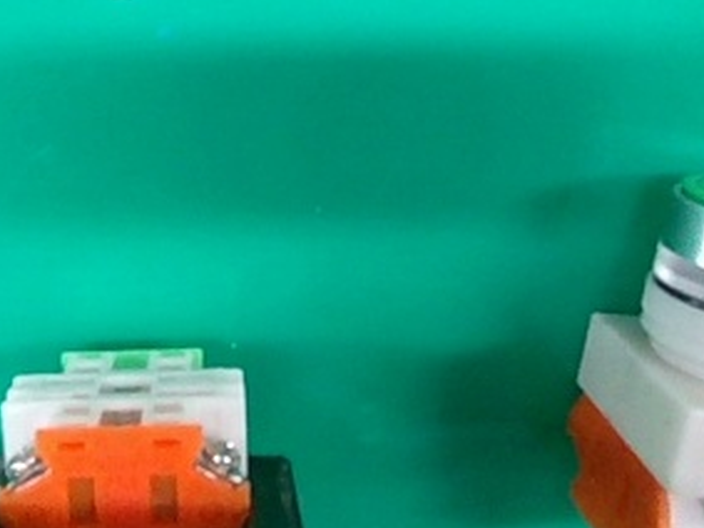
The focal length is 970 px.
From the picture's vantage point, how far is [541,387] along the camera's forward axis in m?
0.184

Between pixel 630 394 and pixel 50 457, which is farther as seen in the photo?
pixel 630 394

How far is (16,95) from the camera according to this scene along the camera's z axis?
0.150 meters

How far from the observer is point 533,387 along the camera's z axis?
183mm

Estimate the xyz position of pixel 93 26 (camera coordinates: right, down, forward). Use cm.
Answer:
(-4.1, -3.8, 14.8)

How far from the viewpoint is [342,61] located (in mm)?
157

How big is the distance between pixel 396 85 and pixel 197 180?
3.6 cm

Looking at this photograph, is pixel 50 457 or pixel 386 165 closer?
pixel 50 457

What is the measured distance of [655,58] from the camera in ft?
0.543

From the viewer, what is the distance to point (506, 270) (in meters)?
0.175

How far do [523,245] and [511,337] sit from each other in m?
0.017

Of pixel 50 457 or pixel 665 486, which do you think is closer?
pixel 50 457

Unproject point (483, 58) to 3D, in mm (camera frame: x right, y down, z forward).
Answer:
(21, -34, 161)

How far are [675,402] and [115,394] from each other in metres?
0.083

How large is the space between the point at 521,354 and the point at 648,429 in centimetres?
2.8

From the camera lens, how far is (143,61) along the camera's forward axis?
15.1 cm

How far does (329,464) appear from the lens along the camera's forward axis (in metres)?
0.183
